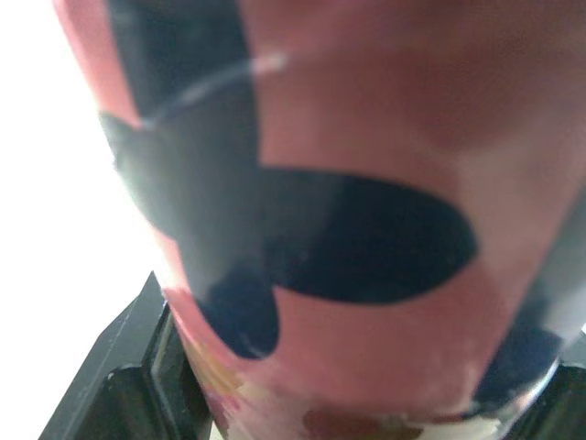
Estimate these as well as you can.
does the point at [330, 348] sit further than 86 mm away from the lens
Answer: no
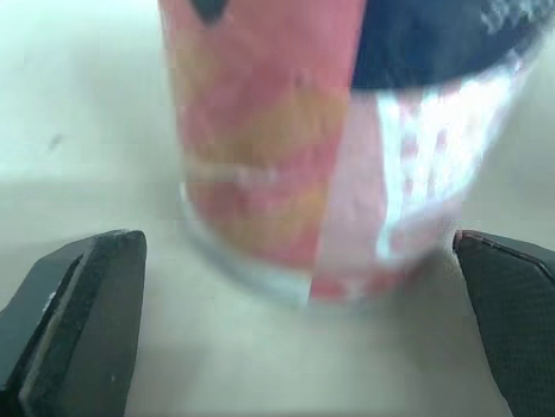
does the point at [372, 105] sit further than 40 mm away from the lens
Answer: yes
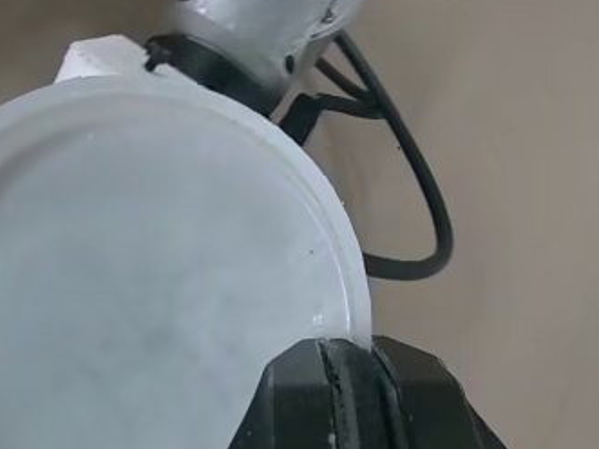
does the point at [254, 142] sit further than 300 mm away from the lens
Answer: no
